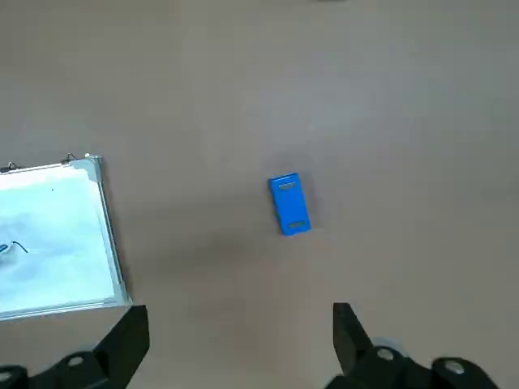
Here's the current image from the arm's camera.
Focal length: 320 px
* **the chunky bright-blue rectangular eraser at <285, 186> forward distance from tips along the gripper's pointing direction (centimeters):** 41.4
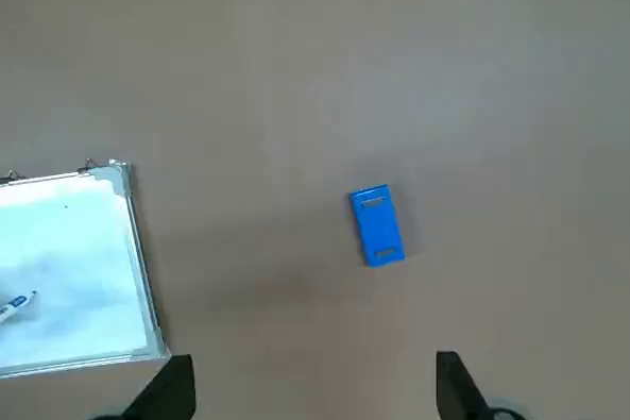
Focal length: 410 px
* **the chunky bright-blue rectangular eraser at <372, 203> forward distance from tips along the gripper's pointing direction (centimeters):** 41.5
